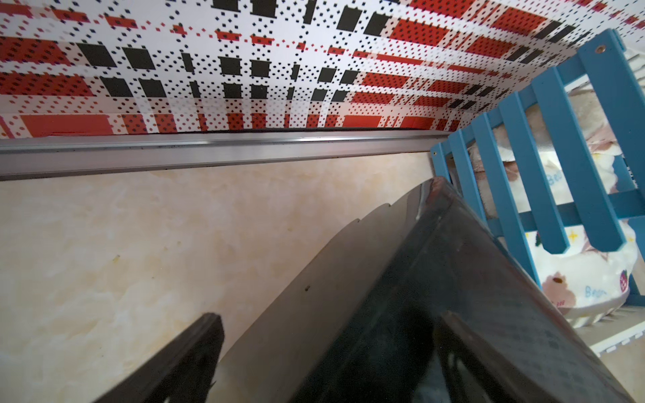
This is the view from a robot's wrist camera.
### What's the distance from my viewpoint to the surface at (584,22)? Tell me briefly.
Looks like 0.277 meters.

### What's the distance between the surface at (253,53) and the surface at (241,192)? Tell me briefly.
Somewhere around 0.140 meters.

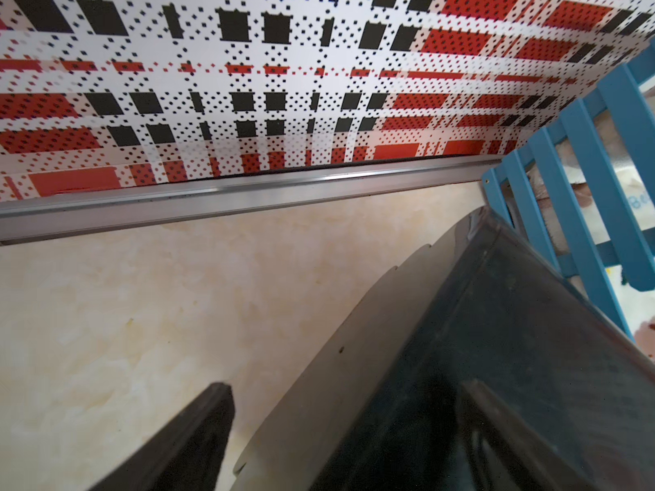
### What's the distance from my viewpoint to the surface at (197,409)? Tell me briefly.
Looks like 0.084 meters.

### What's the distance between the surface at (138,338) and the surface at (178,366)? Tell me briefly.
Somewhere around 0.041 meters.

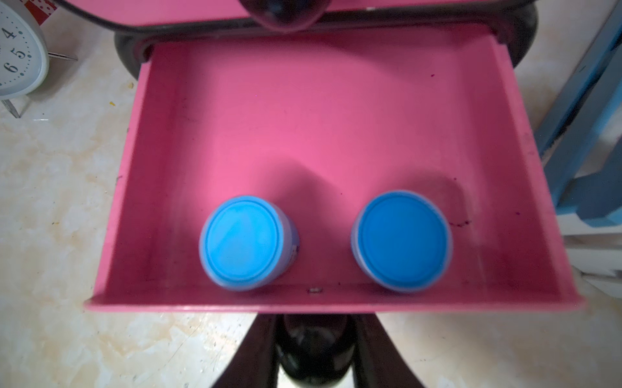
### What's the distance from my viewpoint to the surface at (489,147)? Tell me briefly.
Looks like 0.098 meters.

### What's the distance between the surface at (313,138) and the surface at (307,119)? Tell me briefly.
Somewhere around 0.010 meters.

